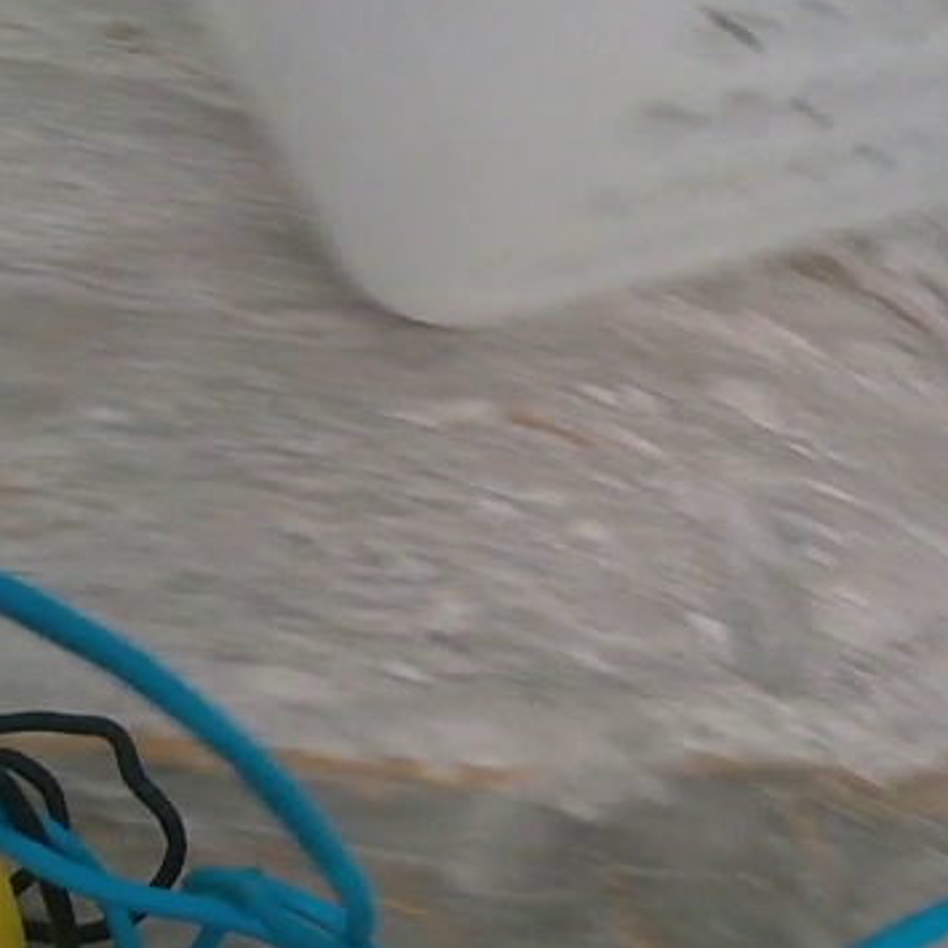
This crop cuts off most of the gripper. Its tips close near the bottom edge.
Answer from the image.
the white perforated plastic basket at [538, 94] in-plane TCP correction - right 0.1 inches; up 2.6 inches
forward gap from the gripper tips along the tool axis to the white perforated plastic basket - 1.2 inches
